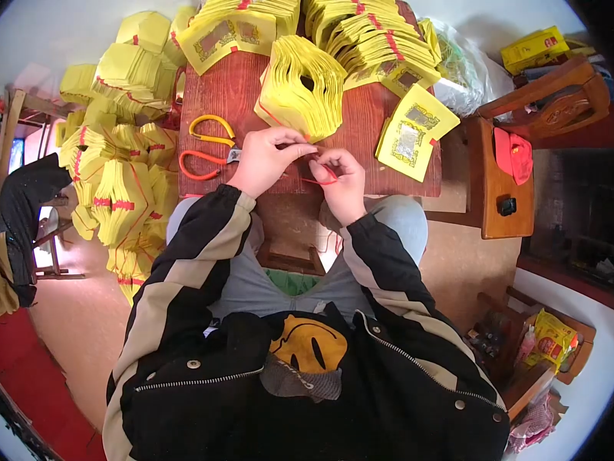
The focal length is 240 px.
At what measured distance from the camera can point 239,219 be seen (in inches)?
13.31

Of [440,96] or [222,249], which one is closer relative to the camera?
[222,249]

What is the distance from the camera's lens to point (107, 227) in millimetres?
368

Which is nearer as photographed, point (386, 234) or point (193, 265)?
point (193, 265)

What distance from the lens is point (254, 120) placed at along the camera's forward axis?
0.428 metres

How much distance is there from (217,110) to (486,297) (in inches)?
64.83

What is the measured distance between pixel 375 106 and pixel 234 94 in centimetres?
30.8

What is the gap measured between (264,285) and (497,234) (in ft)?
2.498

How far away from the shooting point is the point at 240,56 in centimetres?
39.9

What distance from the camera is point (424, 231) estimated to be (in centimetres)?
44.6

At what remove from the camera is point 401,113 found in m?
0.446

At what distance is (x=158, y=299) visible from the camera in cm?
25.6

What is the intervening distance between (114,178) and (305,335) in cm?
47.3

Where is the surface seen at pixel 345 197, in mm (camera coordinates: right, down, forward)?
(63, -53, 375)

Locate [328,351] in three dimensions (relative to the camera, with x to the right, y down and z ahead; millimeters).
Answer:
(29, 147, 261)

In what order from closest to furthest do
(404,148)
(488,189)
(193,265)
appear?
(193,265) → (404,148) → (488,189)

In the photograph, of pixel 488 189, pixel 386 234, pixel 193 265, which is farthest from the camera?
pixel 488 189

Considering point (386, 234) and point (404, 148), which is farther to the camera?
point (404, 148)

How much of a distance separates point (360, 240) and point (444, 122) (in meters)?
0.339

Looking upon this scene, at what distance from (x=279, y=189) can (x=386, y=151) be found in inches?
9.75

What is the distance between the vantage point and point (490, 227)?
1.962 ft

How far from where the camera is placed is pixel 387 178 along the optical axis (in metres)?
0.494

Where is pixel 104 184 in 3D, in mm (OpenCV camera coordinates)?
(-424, -100, 353)
